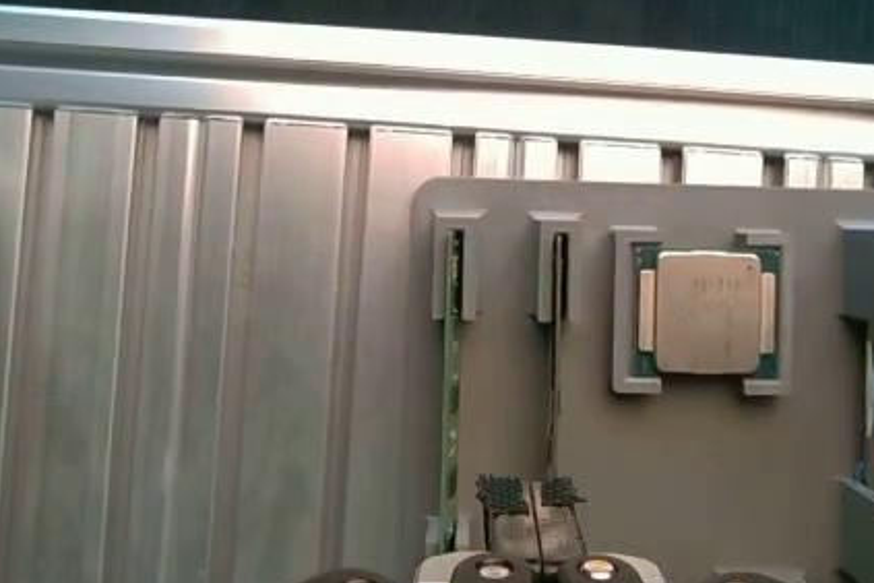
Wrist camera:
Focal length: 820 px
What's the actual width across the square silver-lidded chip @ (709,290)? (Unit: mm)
38 mm
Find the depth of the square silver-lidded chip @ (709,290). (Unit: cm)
28.9 cm
